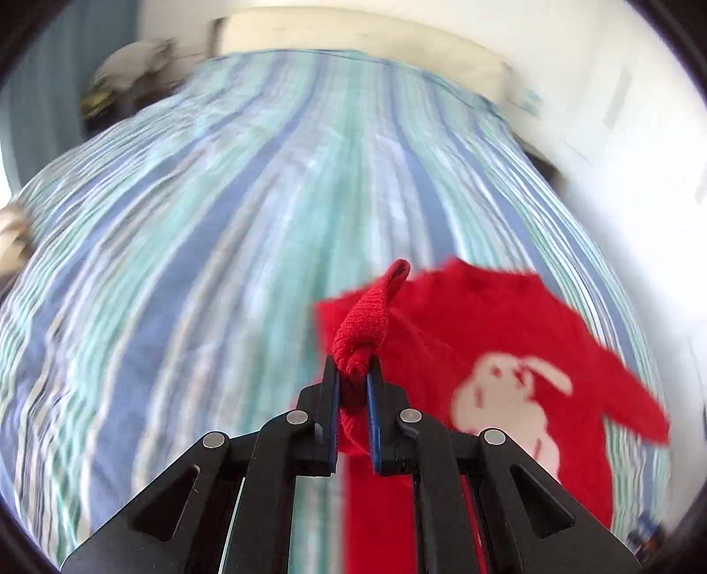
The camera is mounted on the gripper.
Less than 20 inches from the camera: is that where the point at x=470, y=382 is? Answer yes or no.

yes

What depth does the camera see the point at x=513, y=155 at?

Estimated at 32.1 inches.

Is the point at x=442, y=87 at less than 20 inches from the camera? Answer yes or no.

no

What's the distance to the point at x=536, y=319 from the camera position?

The depth is 11.3 inches.

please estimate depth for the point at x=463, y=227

I'd estimate 15.5 inches.

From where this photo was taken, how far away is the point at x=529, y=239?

16.6 inches.

